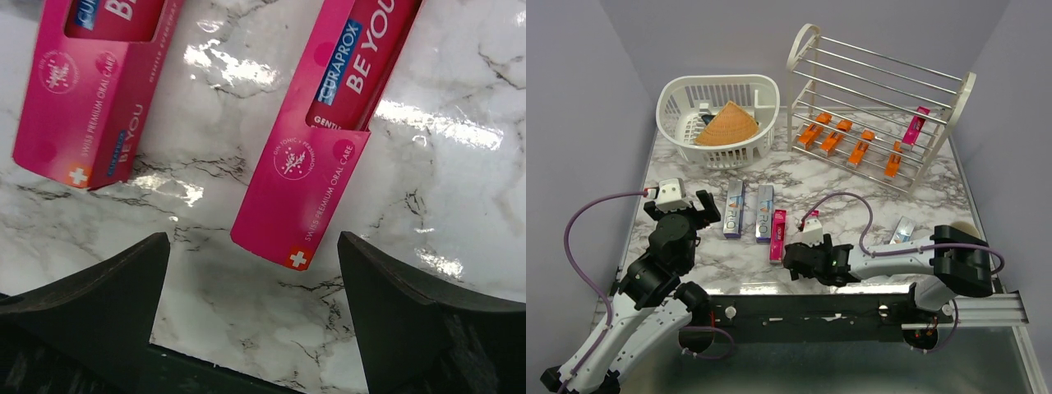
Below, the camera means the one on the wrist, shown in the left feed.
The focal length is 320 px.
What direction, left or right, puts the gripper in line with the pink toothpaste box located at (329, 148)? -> I'd say right.
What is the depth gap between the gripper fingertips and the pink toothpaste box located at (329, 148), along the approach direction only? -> 1.2 cm forward.
